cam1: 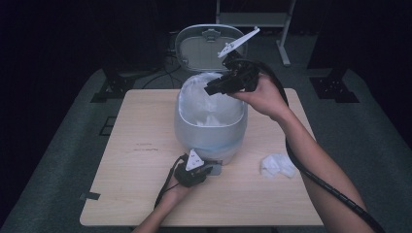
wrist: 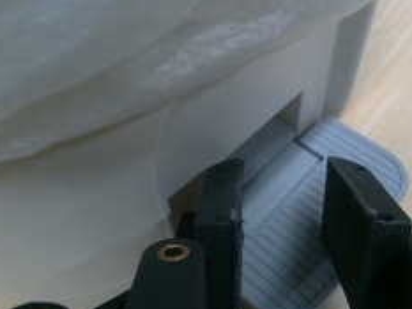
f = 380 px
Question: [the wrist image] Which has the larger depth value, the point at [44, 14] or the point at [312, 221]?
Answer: point at [312, 221]

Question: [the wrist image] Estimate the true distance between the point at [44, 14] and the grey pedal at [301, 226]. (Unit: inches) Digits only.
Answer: 3.2

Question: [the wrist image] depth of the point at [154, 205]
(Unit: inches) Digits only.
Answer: 2.8

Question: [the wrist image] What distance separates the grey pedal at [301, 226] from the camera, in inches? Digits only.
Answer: 3.8

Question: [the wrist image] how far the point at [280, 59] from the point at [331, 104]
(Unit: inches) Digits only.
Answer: 1.9

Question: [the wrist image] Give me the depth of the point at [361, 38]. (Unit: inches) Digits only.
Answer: 3.9

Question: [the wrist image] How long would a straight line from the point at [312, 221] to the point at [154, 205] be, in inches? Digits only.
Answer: 1.9

